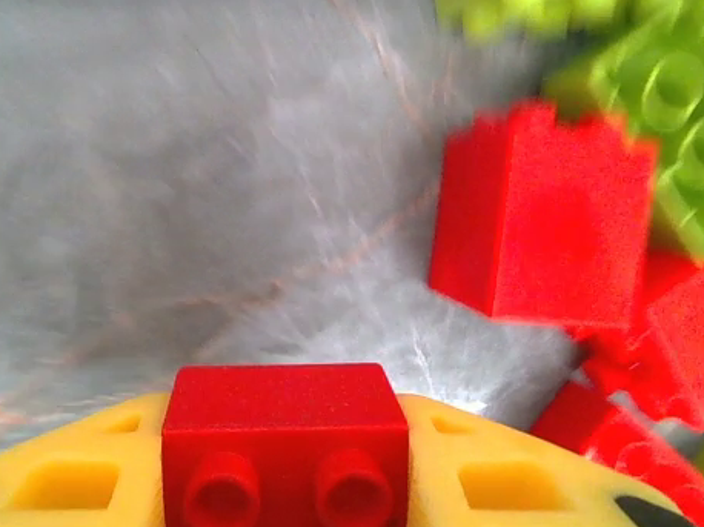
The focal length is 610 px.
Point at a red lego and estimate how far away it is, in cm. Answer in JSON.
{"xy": [286, 460], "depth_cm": 7.5}
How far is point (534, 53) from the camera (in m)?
0.15
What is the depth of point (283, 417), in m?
0.08
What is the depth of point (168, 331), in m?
0.14
